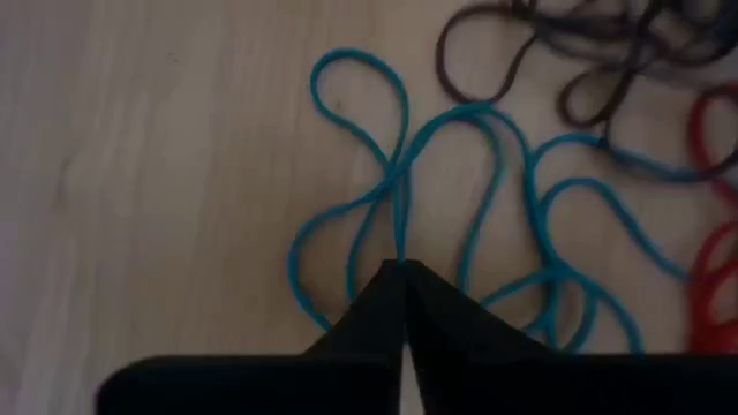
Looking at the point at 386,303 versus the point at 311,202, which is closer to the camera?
the point at 386,303

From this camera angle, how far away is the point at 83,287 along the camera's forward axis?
0.110m

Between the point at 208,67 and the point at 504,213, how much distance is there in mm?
102

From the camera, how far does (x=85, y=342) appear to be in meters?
0.110

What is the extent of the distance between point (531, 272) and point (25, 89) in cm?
16.3

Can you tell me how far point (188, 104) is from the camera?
0.113 meters

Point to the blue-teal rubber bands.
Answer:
[484,208]

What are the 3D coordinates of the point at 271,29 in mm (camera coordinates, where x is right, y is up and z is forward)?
(-31, 56, 114)

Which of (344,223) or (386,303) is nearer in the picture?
(386,303)

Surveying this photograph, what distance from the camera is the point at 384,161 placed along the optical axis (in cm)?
11.6

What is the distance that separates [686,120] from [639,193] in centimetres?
2.8

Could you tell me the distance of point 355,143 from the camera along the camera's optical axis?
11.5 cm

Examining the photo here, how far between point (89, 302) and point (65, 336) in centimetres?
1.2

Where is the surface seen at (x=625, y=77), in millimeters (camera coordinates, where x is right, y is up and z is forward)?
(82, 43, 119)

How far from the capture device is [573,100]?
0.119 m

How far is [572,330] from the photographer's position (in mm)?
118

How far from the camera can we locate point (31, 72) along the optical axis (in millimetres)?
110
